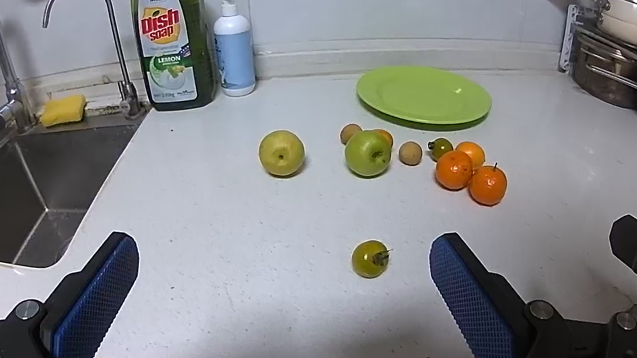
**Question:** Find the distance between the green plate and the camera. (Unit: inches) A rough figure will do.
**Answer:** 22

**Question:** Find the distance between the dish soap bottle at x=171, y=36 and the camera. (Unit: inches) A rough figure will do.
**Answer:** 20

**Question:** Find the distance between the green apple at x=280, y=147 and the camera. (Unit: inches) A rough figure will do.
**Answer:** 15

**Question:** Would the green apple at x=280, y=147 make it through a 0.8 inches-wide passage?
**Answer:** nope

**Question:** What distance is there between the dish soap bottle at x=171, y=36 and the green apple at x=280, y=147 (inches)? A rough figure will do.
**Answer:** 11

